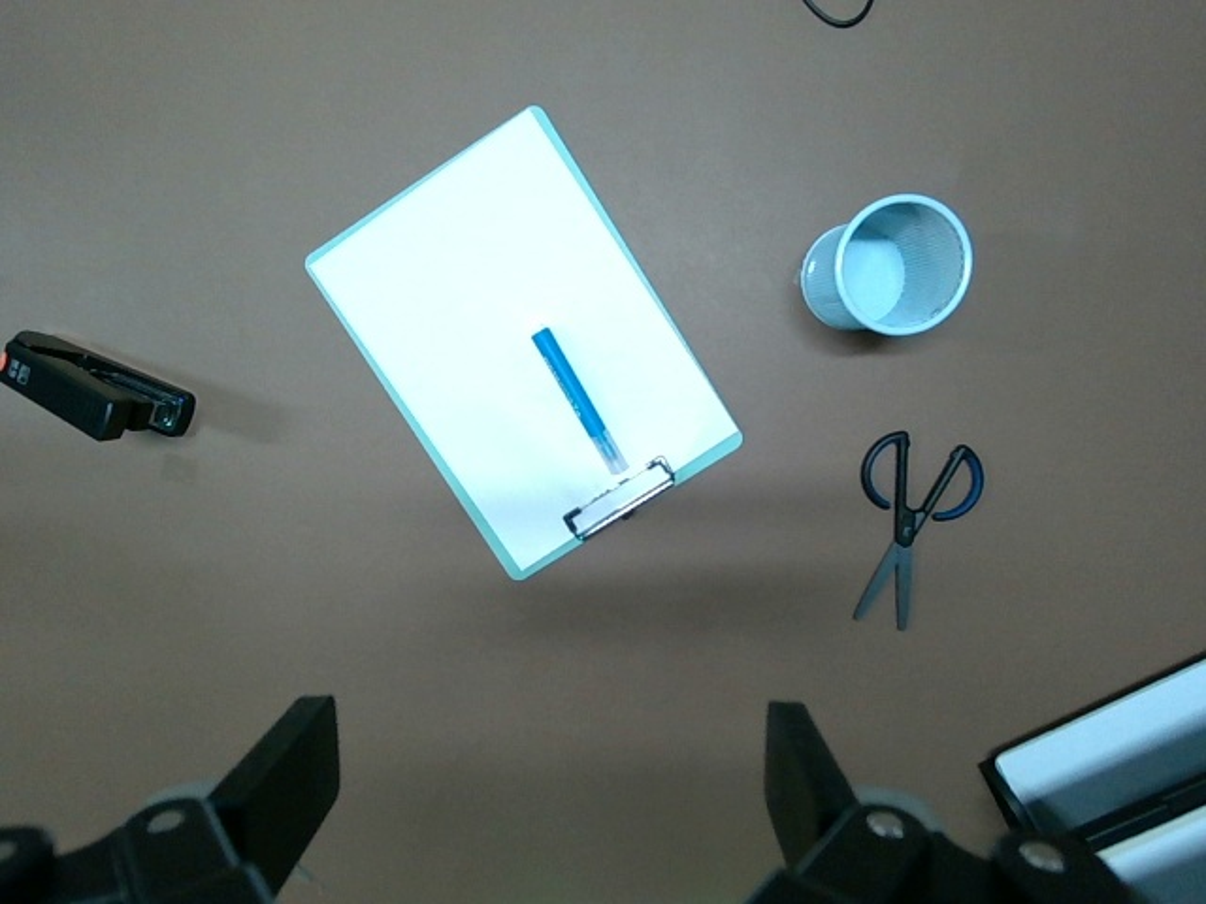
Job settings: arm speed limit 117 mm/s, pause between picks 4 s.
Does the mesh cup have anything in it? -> No, it's empty
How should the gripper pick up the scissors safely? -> Grasp them by the dark handles and keep the blades pointed away from people.
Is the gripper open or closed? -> Open
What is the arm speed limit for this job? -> 117 mm/s
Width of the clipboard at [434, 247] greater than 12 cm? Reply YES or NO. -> YES
